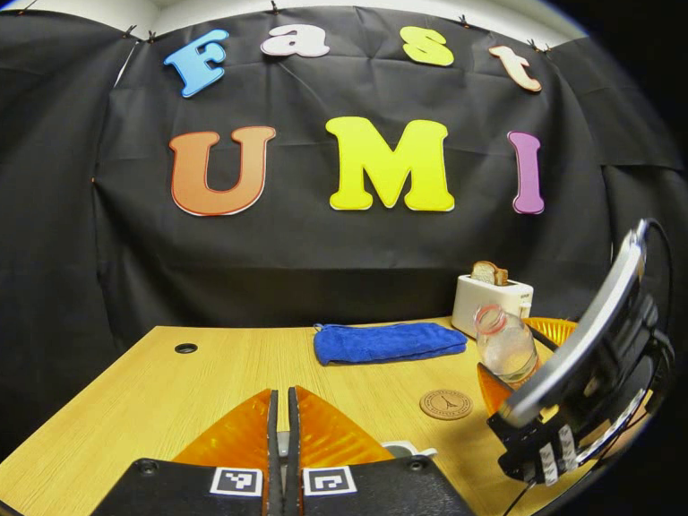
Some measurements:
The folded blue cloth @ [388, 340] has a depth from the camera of 0.597 metres.
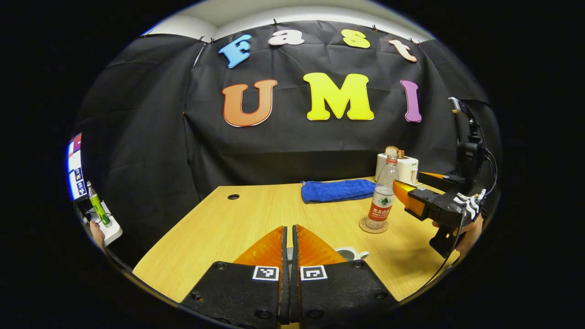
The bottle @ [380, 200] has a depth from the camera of 0.291 metres.
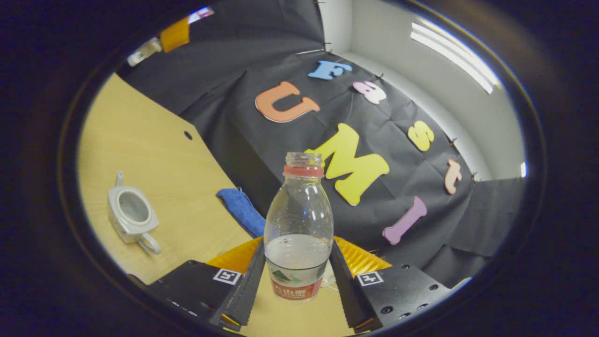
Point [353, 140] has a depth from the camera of 0.720 metres.
